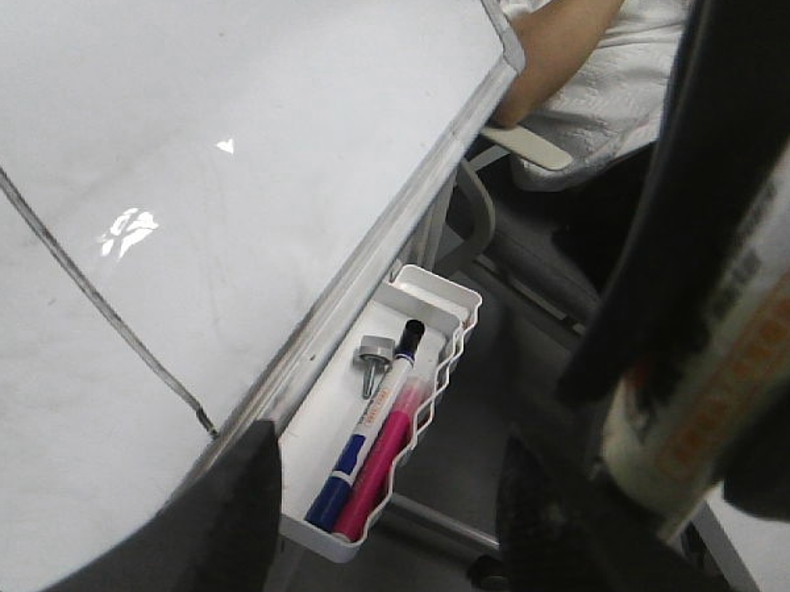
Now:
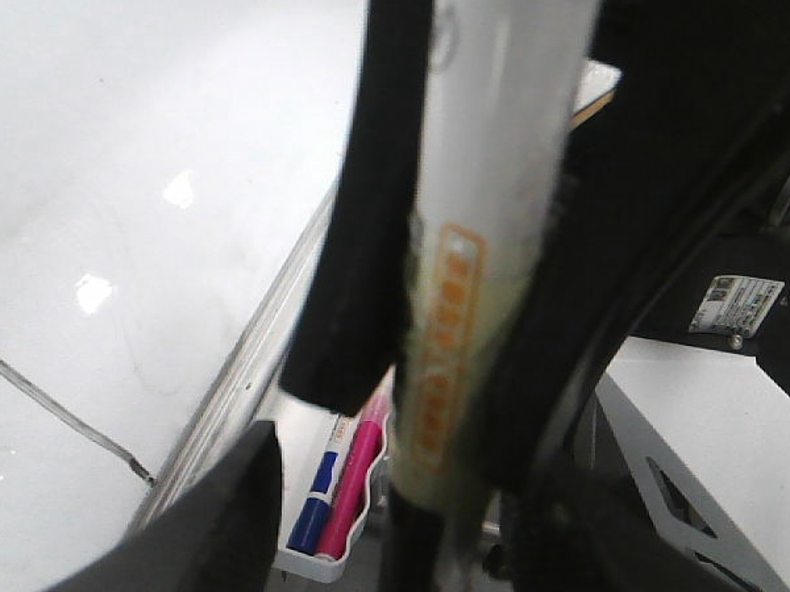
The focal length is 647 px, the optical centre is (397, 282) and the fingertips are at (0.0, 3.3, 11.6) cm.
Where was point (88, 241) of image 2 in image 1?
[189, 190]
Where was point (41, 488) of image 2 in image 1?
[115, 422]
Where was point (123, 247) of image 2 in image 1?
[218, 203]
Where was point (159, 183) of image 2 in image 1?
[260, 146]
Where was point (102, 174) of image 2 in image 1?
[209, 128]
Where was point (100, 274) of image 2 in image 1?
[195, 224]
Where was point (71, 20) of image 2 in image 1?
out of view
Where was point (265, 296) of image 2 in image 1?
[338, 273]
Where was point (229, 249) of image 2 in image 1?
[312, 222]
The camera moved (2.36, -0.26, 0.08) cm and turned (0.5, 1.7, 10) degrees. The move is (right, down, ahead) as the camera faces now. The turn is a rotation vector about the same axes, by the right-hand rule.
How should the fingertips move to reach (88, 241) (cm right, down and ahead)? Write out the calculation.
In image 1: (189, 190)
Lens distortion: small
Without the rotation = (189, 190) rotated by (-0.5, -1.7, -10) degrees = (155, 234)
Disparity in x = 155 − 88 = 67 px
Pixels from centre = 155 − 397 = -242 px
Depth = (focal length × move right − pixels from centre × move ahead) / disparity = (647 × 2.36 − (-242) × 0.08) / 67 = (1526.92 − (-19.36)) / 67 = 1546.28 / 67 = 23.1 cm
Right of the camera = (x − centre x) × depth / focal length = (88 − 397) × 23.1 / 647 = -11.0 cm
Down from the camera = (y − centre y) × depth / focal length = (241 − 282) × 23.1 / 647 = -1.5 cm
From the fingertips = (right, down, depth) − fingertips = (-11.0, -1.5, 23.1) − (0.0, 3.3, 11.6) = (-11.0, -4.8, 11.5) cm
Between the fingers? no
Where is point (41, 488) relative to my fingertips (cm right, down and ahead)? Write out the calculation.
In image 1: (115, 422)
Lens distortion: small
Without the rotation = (115, 422) rotated by (-0.5, -1.7, -10) degrees = (121, 479)
Disparity in x = 121 − 41 = 80 px
Pixels from centre = 121 − 397 = -276 px
Depth = (focal length × move right − pixels from centre × move ahead) / disparity = (647 × 2.36 − (-276) × 0.08) / 80 = (1526.92 − (-22.08)) / 80 = 1549 / 80 = 19.4 cm
Right of the camera ≈ -10.5 cm
Down from the camera ≈ 6.1 cm
From the fingertips = (right, down, depth) − fingertips = (-10.5, 6.1, 19.4) − (0.0, 3.3, 11.6) = (-10.5, 2.8, 7.8) cm
Between the fingers? no
